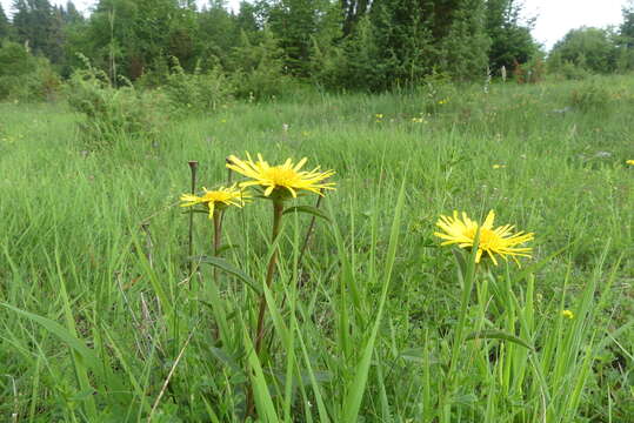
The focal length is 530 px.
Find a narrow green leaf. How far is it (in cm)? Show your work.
Position in the image: (498, 336)
Endpoints: (467, 335), (532, 346)
Span in pixels = sqrt((532 - 467)^2 + (346 - 335)^2) = 66 px
Real span: about 3.5 cm
Distance from the camera = focal length * real span / span in pixels = 530 * 3.5 / 66 = 28.1 cm
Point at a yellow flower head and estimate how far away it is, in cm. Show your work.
Position in the image: (281, 176)
Endpoints: (227, 166), (333, 185)
Span in pixels = sqrt((333 - 227)^2 + (185 - 166)^2) = 108 px
Real span: about 6.4 cm
Distance from the camera = focal length * real span / span in pixels = 530 * 6.4 / 108 = 31.4 cm
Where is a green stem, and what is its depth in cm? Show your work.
Position in the image: (268, 282)
Endpoints: (245, 418), (280, 200)
Span in pixels = sqrt((280 - 245)^2 + (418 - 200)^2) = 221 px
Real span: about 13.0 cm
Distance from the camera = focal length * real span / span in pixels = 530 * 13.0 / 221 = 31.2 cm
